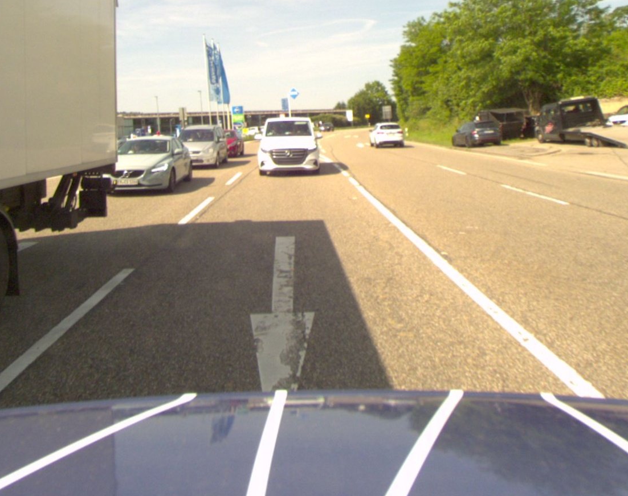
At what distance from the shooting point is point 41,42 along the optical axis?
173 inches

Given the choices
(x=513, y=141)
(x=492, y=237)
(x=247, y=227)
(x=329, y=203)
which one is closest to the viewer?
(x=492, y=237)

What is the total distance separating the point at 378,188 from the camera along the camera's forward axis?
1344cm

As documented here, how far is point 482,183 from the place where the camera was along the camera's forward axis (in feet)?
47.2

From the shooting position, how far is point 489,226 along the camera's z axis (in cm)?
870

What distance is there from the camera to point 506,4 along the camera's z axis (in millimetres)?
31648

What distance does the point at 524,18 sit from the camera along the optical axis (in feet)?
100

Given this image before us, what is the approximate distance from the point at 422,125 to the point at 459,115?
7003 millimetres

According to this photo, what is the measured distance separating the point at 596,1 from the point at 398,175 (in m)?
24.1

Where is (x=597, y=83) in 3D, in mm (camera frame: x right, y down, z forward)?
(17512, -10225, 31874)

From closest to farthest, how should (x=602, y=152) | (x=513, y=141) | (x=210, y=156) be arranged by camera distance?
(x=210, y=156) < (x=602, y=152) < (x=513, y=141)

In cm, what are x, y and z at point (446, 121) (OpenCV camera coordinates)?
(1121, -1085, 4389)

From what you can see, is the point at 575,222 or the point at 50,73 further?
the point at 575,222

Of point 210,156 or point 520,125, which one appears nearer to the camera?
point 210,156

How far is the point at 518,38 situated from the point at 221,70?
89.2ft

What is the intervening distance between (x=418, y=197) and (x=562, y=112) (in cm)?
1762

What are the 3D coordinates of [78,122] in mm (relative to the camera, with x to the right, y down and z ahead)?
(-2603, -1354, 5390)

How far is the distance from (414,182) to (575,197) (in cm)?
419

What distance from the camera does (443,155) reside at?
25299mm

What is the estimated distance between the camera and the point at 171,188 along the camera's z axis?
40.4ft

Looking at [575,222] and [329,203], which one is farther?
[329,203]

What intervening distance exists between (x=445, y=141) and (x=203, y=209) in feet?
97.4

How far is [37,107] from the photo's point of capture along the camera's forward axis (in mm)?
4464
